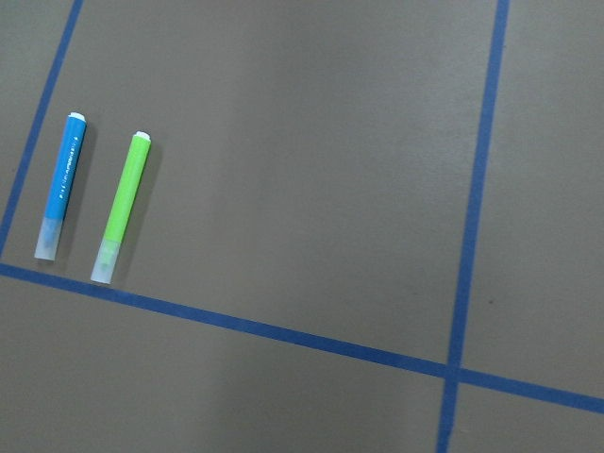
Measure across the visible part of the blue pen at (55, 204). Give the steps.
Actual size ≈ 13.4 cm
Opposite edges: (43, 258), (78, 113)
Apparent size = √((78 − 43)² + (258 − 113)²) = 149 px
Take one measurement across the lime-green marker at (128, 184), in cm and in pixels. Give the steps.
Actual size ≈ 13.4 cm
Opposite edges: (99, 281), (144, 132)
Apparent size = √((144 − 99)² + (281 − 132)²) = 156 px
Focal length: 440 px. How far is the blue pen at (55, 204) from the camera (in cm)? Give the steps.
Depth = focal length × actual size ÷ apparent size = 440 × 13.4 ÷ 149 = 39.6 cm
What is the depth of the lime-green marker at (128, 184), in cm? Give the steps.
Depth = focal length × actual size ÷ apparent size = 440 × 13.4 ÷ 156 = 37.8 cm
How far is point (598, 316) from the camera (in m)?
0.317
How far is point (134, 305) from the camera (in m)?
0.364
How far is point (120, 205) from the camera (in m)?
0.370
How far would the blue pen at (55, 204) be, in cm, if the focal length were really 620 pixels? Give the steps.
Depth = focal length × actual size ÷ apparent size = 620 × 13.4 ÷ 149 = 55.8 cm
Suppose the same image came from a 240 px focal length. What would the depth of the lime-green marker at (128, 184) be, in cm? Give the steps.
Depth = focal length × actual size ÷ apparent size = 240 × 13.4 ÷ 156 = 20.6 cm
